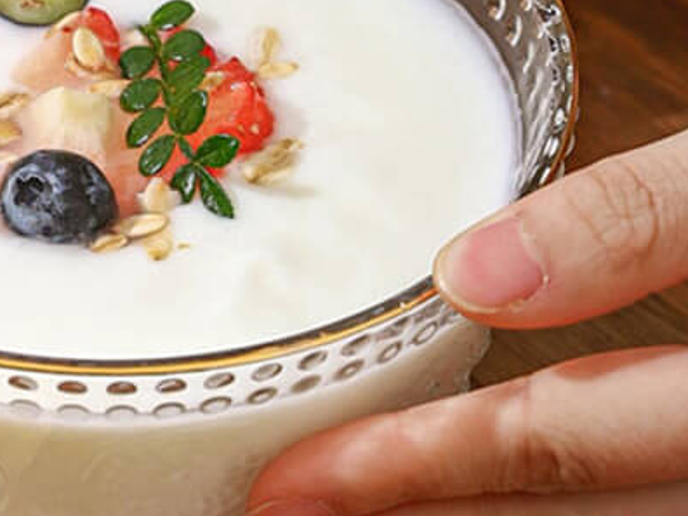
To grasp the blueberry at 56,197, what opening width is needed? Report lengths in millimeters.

~16 mm

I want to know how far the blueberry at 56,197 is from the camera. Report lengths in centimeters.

~41.3 cm

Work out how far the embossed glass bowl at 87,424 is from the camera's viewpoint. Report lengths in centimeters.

~39.0 cm

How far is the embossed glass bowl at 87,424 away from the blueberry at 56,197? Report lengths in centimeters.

~3.7 cm

